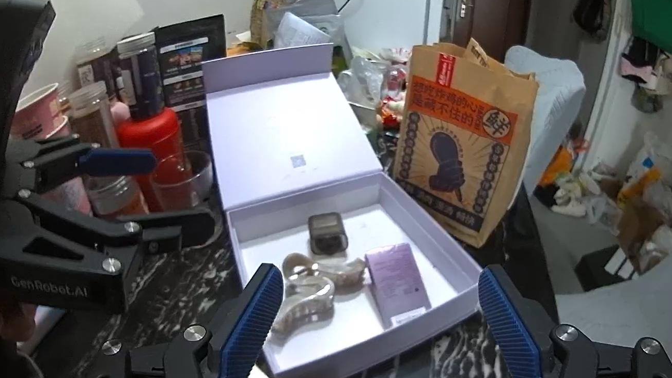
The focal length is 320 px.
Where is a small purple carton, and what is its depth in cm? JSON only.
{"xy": [397, 286], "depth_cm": 31.2}
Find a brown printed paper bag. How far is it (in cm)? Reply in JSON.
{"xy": [469, 111], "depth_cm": 34.3}
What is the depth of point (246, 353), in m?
0.078
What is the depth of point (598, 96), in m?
1.583
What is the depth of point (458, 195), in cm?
39.4
